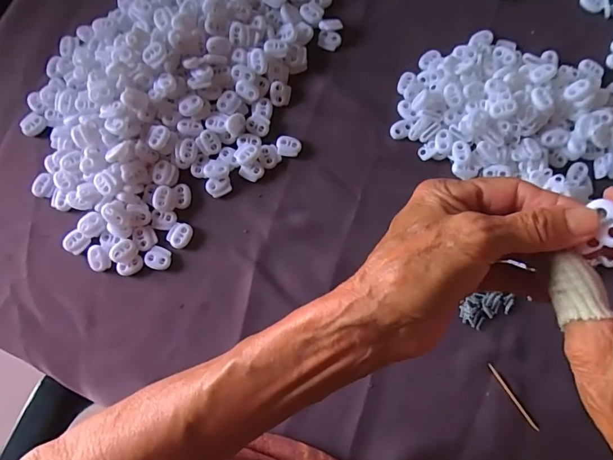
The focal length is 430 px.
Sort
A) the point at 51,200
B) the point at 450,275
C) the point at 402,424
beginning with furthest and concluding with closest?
the point at 51,200 → the point at 402,424 → the point at 450,275

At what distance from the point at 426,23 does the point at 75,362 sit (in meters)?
0.438

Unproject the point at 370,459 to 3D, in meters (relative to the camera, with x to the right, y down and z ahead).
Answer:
(0.050, 0.181, 0.340)

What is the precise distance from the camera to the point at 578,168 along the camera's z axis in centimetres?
37.9

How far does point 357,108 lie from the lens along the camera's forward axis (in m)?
0.400

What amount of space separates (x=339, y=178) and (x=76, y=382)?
28.1 centimetres

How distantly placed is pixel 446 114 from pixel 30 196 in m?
0.376

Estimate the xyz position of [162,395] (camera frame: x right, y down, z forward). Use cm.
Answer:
(-7.7, 8.9, 23.1)

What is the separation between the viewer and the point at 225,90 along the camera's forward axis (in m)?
0.392

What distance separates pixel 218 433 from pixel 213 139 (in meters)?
0.248

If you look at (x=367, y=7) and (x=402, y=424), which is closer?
(x=402, y=424)

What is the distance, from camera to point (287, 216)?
381mm

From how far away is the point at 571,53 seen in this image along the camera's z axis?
15.68 inches

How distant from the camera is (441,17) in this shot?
413 millimetres

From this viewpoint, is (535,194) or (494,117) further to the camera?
(494,117)

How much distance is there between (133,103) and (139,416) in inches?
10.09

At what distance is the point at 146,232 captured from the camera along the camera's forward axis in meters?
0.374

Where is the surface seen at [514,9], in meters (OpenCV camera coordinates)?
(0.200, -0.212, 0.415)

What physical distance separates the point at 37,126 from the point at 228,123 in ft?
0.572

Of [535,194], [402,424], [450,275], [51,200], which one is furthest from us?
[51,200]

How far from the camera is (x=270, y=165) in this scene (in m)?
0.386

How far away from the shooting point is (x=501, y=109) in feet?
1.200
